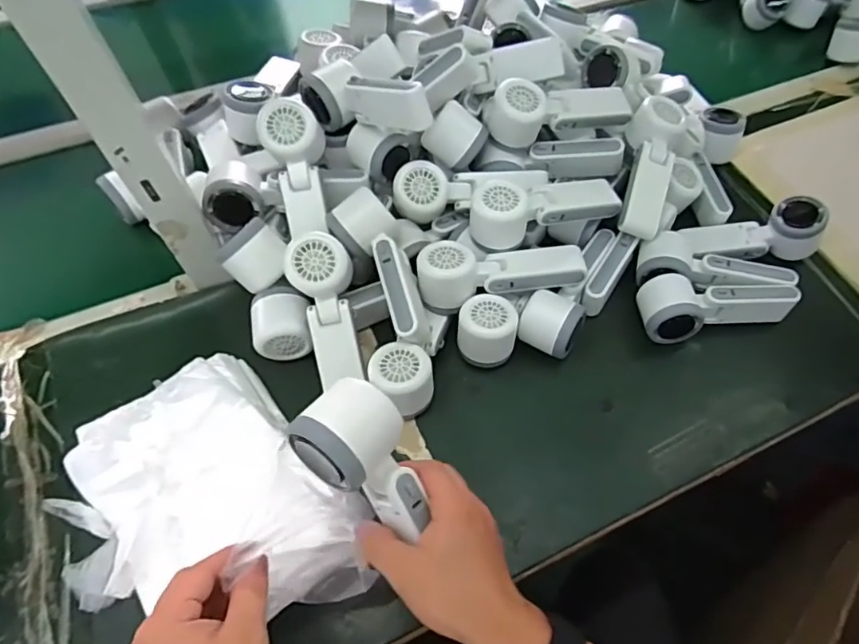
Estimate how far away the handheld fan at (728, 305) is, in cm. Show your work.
Opposite edges: (641, 320), (797, 287)
True size ≈ 16.9 cm
Size in pixels = sqrt((797 - 641)^2 + (320 - 287)^2) = 159 px
Focal length ≈ 560 px
Distance = focal length * true size / size in pixels = 560 * 16.9 / 159 = 59.5 cm
